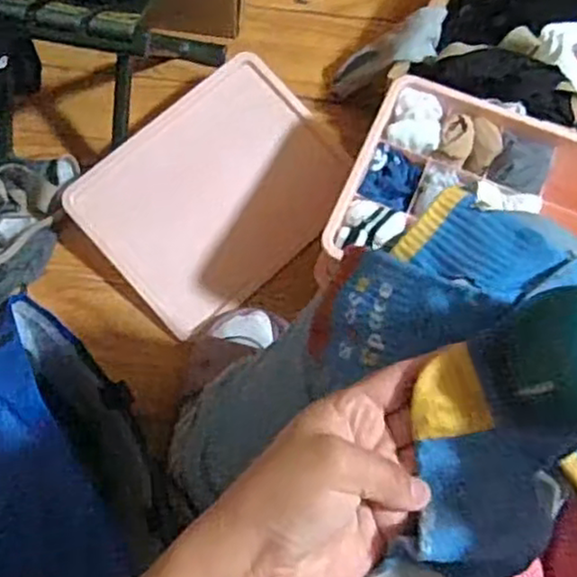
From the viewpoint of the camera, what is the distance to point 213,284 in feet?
2.69

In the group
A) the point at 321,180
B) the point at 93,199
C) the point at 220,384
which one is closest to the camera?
the point at 220,384

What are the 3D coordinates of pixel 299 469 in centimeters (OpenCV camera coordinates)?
(0.4, 8.0, 32.9)

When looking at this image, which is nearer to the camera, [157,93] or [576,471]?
[576,471]

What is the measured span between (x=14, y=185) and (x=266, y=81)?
33.2 cm

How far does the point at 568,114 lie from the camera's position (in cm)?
78.6

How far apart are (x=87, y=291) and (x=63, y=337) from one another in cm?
17.2

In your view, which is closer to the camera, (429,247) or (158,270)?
(429,247)

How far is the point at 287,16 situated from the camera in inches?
38.49

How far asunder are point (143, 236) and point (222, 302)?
11.9 centimetres

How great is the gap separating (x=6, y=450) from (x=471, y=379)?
0.40 m

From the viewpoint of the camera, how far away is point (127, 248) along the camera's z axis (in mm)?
808

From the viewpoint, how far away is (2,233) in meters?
0.83

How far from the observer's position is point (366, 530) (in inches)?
13.77

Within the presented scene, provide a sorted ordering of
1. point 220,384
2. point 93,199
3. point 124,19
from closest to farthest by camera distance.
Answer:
point 124,19 → point 220,384 → point 93,199

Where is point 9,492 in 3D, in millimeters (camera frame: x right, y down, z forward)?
(-233, 169, 595)

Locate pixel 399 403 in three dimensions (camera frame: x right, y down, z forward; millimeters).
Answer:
(54, 56, 365)

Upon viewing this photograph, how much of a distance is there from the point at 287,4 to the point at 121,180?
15.24 inches

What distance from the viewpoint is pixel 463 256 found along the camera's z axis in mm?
415

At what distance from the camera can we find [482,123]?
0.75 m

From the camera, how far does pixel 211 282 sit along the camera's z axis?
82.0 cm

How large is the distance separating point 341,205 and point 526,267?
32.7 cm
